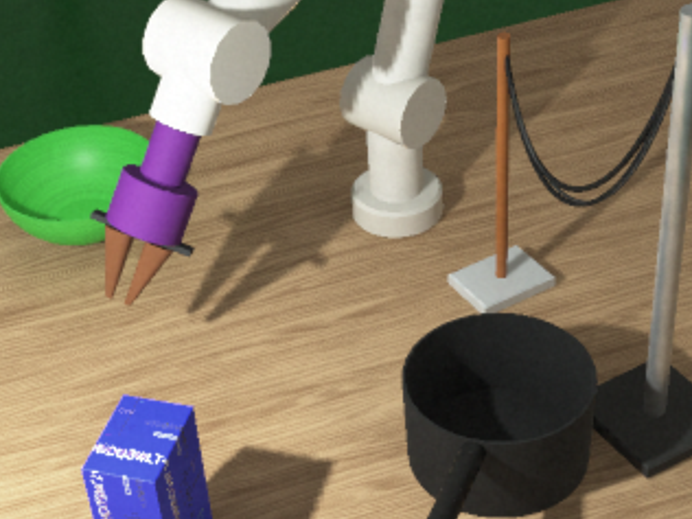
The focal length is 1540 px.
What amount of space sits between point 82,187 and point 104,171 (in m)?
0.03

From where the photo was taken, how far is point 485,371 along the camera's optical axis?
1.46 m

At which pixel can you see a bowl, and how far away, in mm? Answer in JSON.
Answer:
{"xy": [66, 180], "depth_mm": 1769}

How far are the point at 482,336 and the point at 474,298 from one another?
0.444 ft

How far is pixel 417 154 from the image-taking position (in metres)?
1.64

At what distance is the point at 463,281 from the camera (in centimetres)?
158.8

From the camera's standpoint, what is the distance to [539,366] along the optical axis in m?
1.44

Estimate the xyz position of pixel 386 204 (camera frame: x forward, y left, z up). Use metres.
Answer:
(1.665, -0.043, 0.059)

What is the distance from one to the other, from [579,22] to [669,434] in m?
0.76

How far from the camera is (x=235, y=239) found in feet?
5.55

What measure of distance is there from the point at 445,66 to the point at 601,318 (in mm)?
508

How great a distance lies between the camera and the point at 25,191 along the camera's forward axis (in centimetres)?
173.8

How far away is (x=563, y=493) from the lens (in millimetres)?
1361

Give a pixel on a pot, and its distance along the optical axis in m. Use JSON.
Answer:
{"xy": [493, 401], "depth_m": 1.463}

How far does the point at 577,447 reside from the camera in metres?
1.34

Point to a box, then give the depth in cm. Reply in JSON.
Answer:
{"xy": [152, 506], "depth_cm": 119.5}

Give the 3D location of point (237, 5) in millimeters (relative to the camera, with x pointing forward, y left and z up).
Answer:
(1336, 94, 219)
